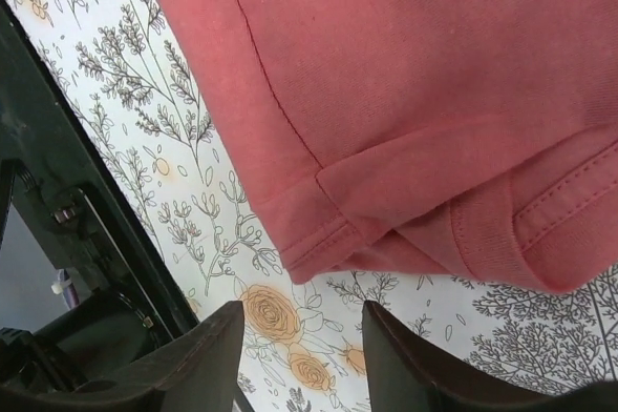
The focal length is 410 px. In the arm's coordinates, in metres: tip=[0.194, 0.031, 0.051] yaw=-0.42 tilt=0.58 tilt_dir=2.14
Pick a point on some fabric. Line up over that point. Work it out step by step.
Fabric: pixel (404, 136)
Where the gripper would land: (341, 264)
Offset right in the picture ≈ 0.023 m
Offset up in the picture ≈ 0.059 m
Picture right, in the arm's axes = (cos(yaw), sin(yaw)) = (cos(-0.42), sin(-0.42)) = (0.913, -0.408)
Picture up, in the arm's axes = (-sin(yaw), cos(yaw)) = (0.408, 0.913)
Move = offset right × picture right + offset up × picture up = 0.023 × (0.913, -0.408) + 0.059 × (0.408, 0.913) = (0.045, 0.044) m
Target = tip + move = (0.194, 0.031) + (0.045, 0.044) = (0.239, 0.075) m
Distance to move = √(0.045² + 0.044²) = 0.063 m
Lined up already (within 0.02 m)? 0.063 ≥ 0.02, so no
